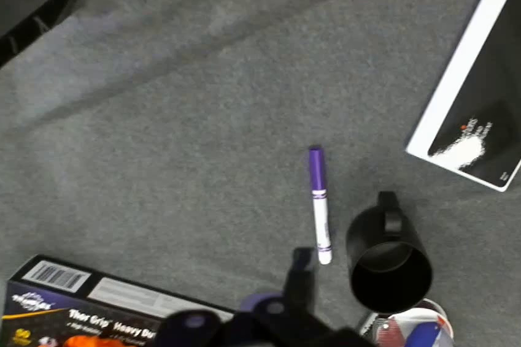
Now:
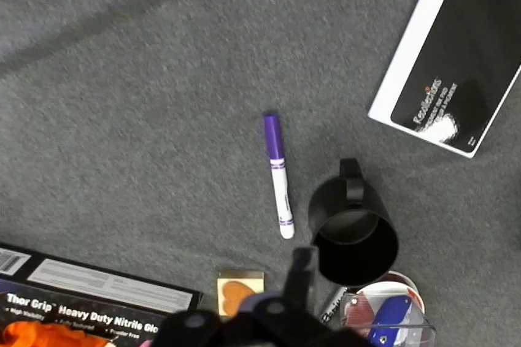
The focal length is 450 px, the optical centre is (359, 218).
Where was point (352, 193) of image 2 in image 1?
[390, 225]
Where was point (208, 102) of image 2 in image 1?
[258, 136]
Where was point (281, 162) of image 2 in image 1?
[322, 192]
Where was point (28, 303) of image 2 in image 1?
[88, 318]
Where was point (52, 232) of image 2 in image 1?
[110, 252]
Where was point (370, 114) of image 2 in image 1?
[408, 149]
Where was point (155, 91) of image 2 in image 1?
[211, 126]
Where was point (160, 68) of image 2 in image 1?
[217, 106]
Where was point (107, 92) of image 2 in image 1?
[168, 126]
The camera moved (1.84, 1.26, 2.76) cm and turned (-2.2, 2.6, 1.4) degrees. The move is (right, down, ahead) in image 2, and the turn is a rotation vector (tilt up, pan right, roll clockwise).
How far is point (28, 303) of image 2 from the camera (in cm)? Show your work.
Match in image 1: (88, 318)
Lens distortion: small
Corrected for the turn = (88, 318) rotated by (2.2, -2.6, -1.4) degrees = (64, 310)
Shift in x = 64 - 28 = 36 px
Pixels from centre = 64 - 359 = -295 px
Depth = (focal length * move right - pixels from centre * move ahead) / shift = (450 * 1.84 - (-295) * 2.76) / 36 = (828 - (-814.2)) / 36 = 1642.2 / 36 = 45.6 cm
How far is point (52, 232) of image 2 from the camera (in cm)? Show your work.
Match in image 1: (110, 252)
Lens distortion: small
Corrected for the turn = (110, 252) rotated by (2.2, -2.6, -1.4) degrees = (84, 242)
Shift in x = 84 - 52 = 32 px
Pixels from centre = 84 - 359 = -275 px
Depth = (focal length * move right - pixels from centre * move ahead) / shift = (450 * 1.84 - (-275) * 2.76) / 32 = (828 - (-759)) / 32 = 1587 / 32 = 49.6 cm
